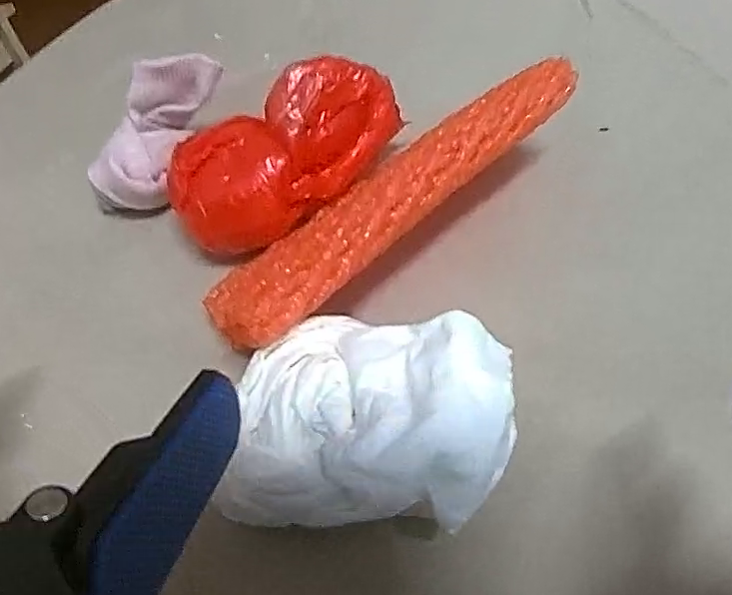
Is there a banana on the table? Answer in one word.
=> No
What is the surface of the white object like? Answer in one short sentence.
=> It is wrinkled and crumpled.
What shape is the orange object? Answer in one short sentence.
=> It is long and narrow, like a stick.
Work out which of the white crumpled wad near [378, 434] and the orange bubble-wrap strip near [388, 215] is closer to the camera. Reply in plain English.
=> Between the white crumpled wad near [378, 434] and the orange bubble-wrap strip near [388, 215], the lens is nearest to the white crumpled wad.
